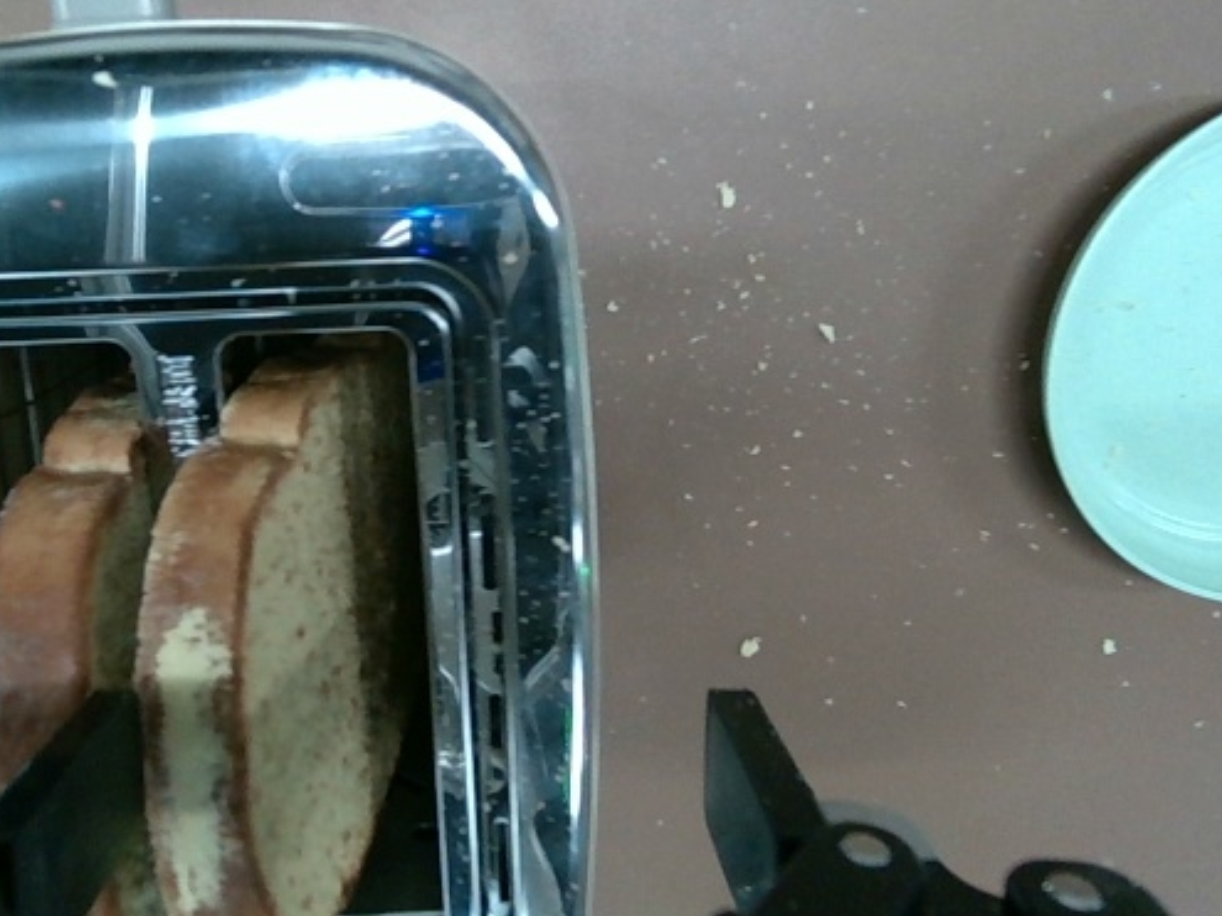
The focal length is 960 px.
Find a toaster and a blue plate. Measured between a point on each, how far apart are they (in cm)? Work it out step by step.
Toaster: at (146, 196), depth ≈ 16.8 cm
Blue plate: at (1156, 361), depth ≈ 36.3 cm
Gap across the image ≈ 31.8 cm
Depth gap = 36.3 - 16.8 = 19.5 cm
Straight-line distance = sqrt(gap across the image^2 + depth gap^2) = sqrt(31.8^2 + 19.5^2) = 37.3 cm
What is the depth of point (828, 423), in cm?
37.3
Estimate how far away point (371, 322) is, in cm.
17.6
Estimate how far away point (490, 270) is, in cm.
17.4
